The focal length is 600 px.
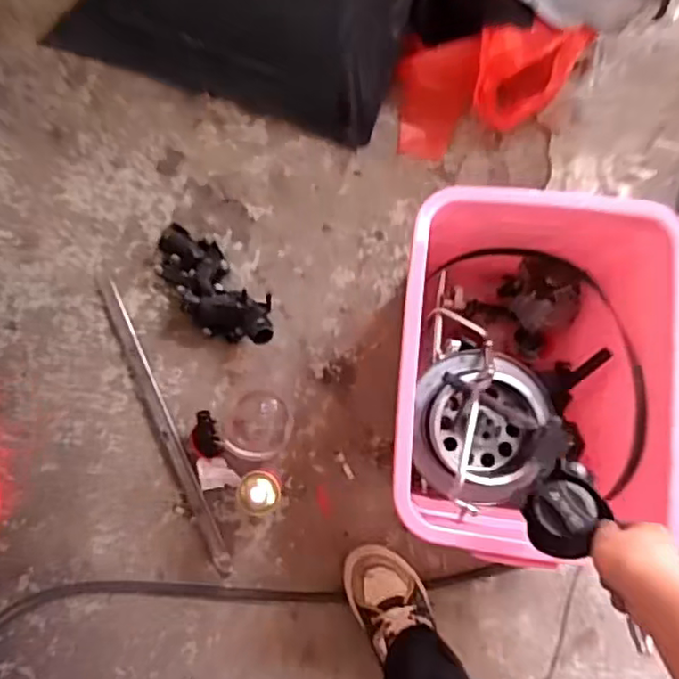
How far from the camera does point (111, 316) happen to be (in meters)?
1.036

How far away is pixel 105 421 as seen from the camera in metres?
1.028

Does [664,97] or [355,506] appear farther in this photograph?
[664,97]

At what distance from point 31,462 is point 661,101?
51.15 inches

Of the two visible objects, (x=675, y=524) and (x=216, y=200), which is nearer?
(x=675, y=524)

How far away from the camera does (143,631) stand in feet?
3.281

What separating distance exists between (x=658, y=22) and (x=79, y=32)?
3.437ft

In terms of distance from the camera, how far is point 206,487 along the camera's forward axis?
3.319ft

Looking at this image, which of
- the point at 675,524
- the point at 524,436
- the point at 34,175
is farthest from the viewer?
the point at 34,175

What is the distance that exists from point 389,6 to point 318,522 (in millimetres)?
865

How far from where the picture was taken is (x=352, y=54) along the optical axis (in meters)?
1.026

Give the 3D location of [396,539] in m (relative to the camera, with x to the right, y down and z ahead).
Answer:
(0.080, 0.334, 1.048)

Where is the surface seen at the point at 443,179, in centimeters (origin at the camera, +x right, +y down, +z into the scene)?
(17.5, -29.7, 115.1)

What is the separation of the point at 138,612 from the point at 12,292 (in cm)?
61.4

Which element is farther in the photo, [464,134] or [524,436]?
[464,134]

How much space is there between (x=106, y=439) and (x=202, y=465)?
0.184 meters

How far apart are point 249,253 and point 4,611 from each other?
2.471 feet

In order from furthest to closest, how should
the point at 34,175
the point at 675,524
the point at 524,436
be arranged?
the point at 34,175, the point at 524,436, the point at 675,524

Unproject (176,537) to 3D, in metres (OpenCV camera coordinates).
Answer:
(-0.292, 0.342, 1.016)

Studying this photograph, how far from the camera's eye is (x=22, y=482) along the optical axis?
99.9 cm

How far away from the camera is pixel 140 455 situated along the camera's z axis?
3.368ft

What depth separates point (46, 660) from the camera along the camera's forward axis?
0.974 metres

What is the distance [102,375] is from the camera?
3.402 ft
